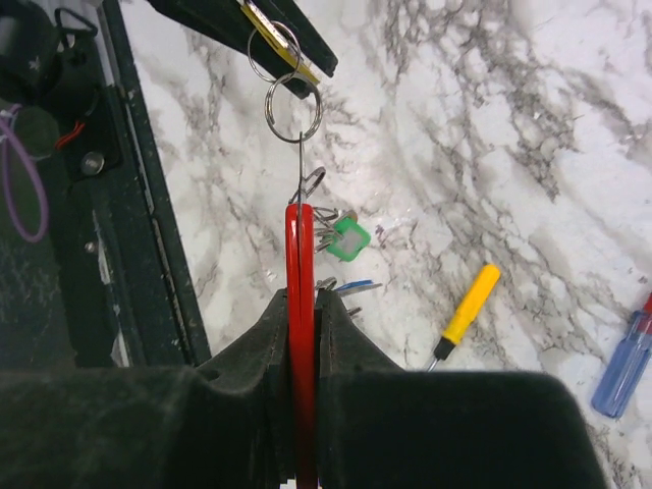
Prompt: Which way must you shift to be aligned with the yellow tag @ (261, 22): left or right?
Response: Left

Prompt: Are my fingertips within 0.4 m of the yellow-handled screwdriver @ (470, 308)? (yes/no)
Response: Yes

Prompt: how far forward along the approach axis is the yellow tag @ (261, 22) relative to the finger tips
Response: 5.7 cm

